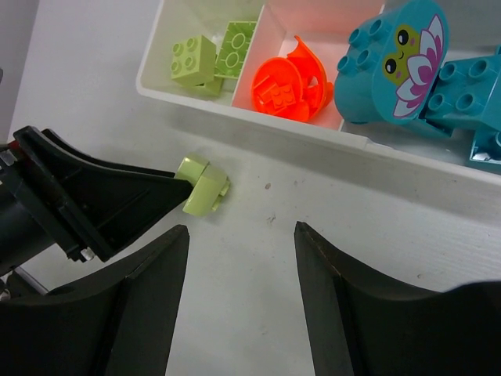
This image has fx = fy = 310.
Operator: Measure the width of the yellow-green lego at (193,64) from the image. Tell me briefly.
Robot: The yellow-green lego at (193,64) is roughly 37 millimeters across.
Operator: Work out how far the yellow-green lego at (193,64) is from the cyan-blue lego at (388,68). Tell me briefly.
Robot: Straight-line distance, the yellow-green lego at (193,64) to the cyan-blue lego at (388,68): 150 millimeters.
